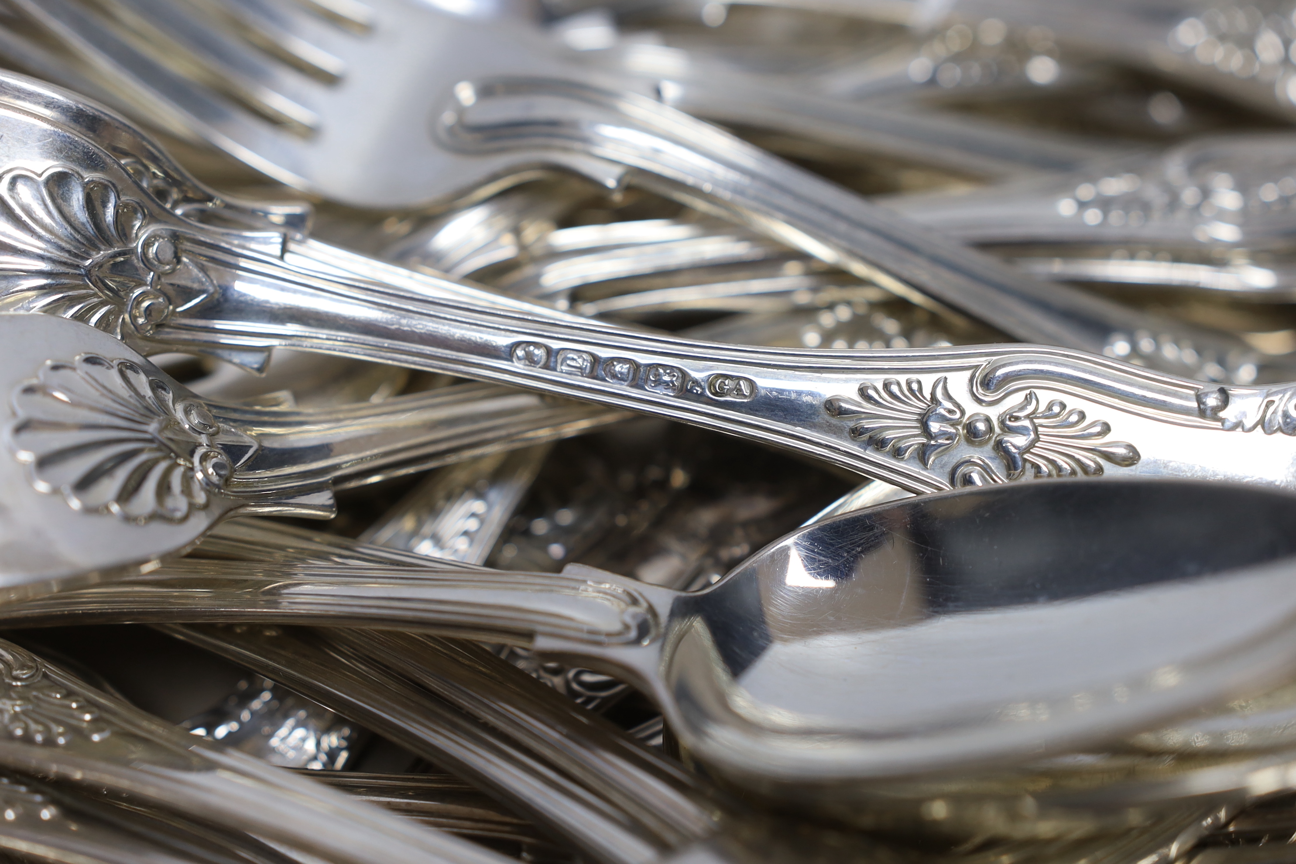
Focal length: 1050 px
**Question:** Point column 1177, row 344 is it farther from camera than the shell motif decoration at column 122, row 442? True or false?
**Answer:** True

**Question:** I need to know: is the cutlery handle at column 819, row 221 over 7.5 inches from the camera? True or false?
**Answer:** False

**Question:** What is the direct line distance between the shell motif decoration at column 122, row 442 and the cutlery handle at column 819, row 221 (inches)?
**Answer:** 2.9 inches

